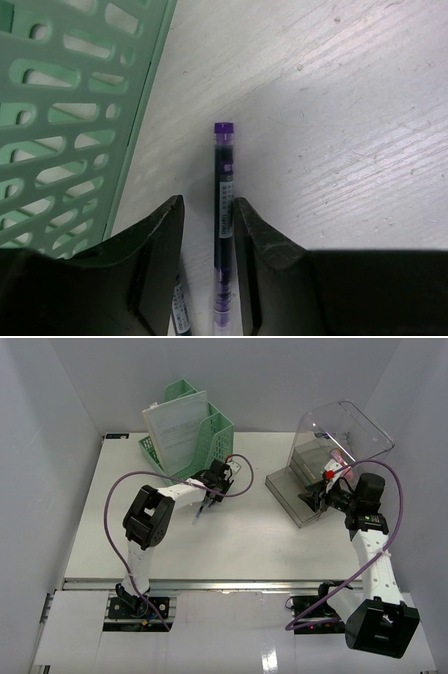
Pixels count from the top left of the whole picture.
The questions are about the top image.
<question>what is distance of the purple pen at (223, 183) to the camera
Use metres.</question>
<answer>0.143 m</answer>
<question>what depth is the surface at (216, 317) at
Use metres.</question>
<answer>0.165 m</answer>
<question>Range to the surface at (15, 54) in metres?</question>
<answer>0.069 m</answer>
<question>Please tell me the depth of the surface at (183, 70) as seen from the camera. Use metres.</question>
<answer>0.141 m</answer>
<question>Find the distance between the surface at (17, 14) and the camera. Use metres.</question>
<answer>0.142 m</answer>
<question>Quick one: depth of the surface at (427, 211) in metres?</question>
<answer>0.134 m</answer>
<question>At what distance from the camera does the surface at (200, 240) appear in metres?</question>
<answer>0.159 m</answer>
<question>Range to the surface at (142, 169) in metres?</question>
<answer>0.156 m</answer>
